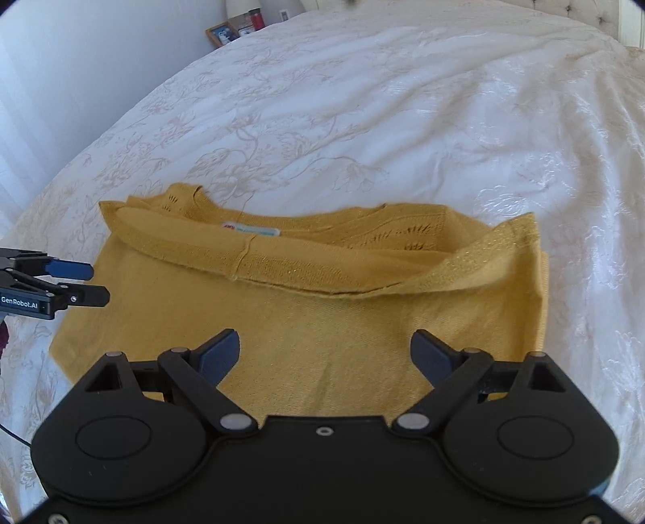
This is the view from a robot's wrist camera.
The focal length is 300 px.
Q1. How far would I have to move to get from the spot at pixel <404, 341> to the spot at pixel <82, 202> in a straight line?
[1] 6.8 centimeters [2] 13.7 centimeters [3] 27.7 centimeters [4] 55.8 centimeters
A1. 4

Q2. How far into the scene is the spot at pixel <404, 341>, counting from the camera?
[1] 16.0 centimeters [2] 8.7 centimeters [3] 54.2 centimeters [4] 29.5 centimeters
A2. 1

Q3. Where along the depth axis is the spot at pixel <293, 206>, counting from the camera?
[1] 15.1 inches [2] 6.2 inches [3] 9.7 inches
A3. 3

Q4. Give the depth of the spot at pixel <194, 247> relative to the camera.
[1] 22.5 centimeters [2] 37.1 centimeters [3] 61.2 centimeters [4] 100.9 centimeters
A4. 1

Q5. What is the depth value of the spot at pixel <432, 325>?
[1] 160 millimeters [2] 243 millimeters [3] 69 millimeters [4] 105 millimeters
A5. 1

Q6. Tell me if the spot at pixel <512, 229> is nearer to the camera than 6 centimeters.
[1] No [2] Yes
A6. 1

